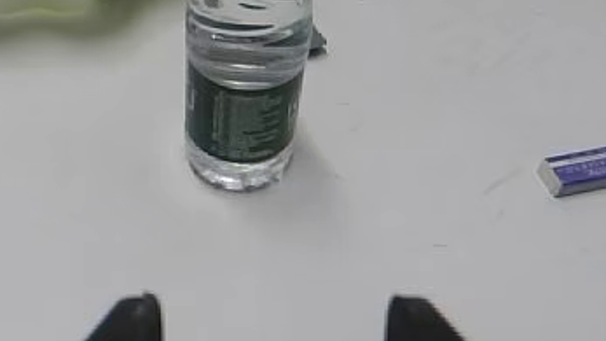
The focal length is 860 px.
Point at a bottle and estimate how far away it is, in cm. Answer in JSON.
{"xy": [248, 14], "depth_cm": 37.1}
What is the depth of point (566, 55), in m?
0.545
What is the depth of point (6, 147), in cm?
46.4
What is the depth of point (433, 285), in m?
0.422
